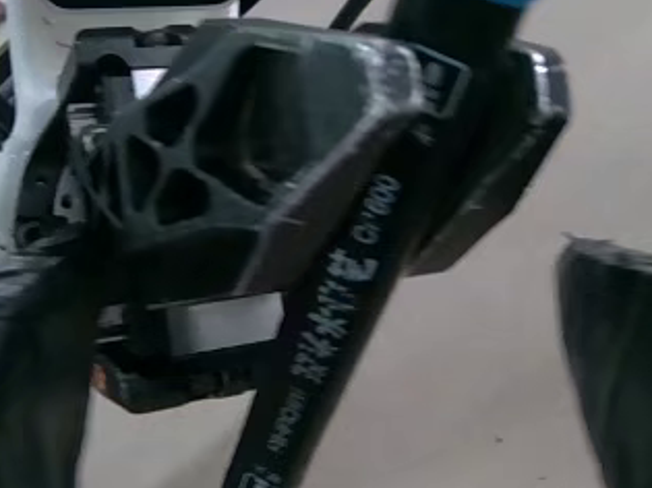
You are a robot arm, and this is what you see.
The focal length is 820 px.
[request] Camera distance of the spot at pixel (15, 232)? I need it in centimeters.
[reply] Around 14.2cm
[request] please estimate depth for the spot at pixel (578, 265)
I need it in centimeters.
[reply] Around 9.5cm
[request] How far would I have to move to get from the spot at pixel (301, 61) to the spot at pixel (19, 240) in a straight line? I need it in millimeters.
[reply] Around 86mm
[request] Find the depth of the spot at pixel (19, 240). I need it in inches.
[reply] Around 5.6in
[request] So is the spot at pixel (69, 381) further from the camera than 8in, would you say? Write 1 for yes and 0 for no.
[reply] 0
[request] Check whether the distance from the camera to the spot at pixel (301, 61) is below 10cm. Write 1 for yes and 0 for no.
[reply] 1
